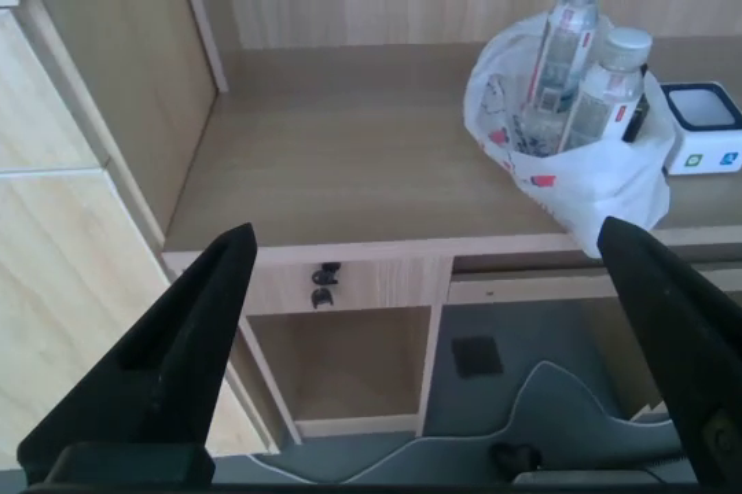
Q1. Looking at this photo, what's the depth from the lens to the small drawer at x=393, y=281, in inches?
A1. The small drawer at x=393, y=281 sits about 20.0 inches away.

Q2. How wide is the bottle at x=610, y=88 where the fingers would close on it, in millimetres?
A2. Just about 50 millimetres.

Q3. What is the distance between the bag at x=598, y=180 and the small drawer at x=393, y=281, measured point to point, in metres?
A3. Roughly 0.230 metres.

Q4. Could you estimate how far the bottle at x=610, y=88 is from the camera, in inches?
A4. 14.5 inches, roughly.

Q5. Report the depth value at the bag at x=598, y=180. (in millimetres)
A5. 392 millimetres from the camera.

